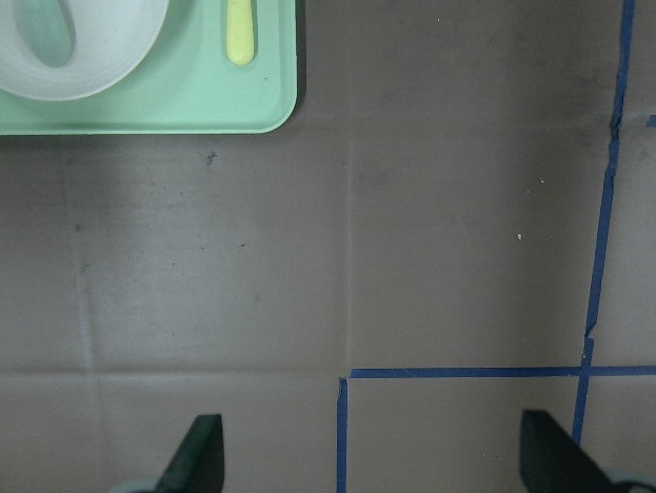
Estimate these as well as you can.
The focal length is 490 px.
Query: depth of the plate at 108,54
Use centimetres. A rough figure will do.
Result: 40
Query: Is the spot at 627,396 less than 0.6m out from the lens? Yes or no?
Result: yes
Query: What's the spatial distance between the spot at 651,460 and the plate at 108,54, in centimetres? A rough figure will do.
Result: 65
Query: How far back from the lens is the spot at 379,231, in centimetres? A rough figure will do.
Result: 44
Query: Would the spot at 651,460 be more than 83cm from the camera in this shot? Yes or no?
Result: no
